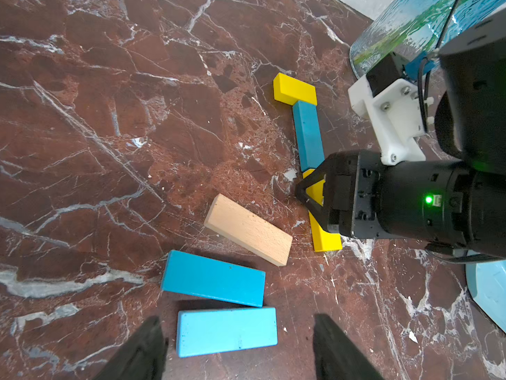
Going 9 cm along the direction the fingers point: short of the light-blue block at (230, 329) still? Reply YES or NO.
=> NO
Sideways distance, fingertips to the light-blue block at (230, 329)? Answer in centimeters.
=> The arm's lateral step to align the jaws with the light-blue block at (230, 329) is 0.5 cm to the left.
by how far is the light-blue block at (230, 329) above or below the gripper axis in the wrist cam image
Answer in centimeters.
=> To bring the jaws onto the light-blue block at (230, 329) vertically in the wrist view, the gripper should travel 9.2 cm down.
